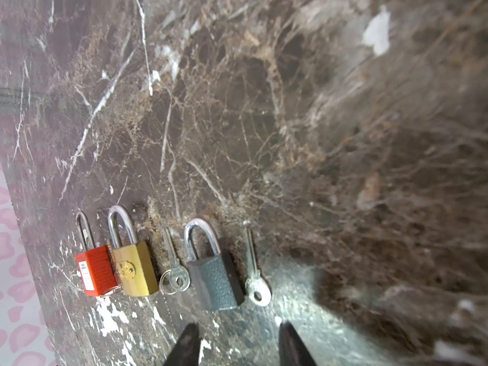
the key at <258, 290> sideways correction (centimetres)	1.3 right
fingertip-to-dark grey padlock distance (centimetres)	3.6
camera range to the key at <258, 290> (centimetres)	12.4
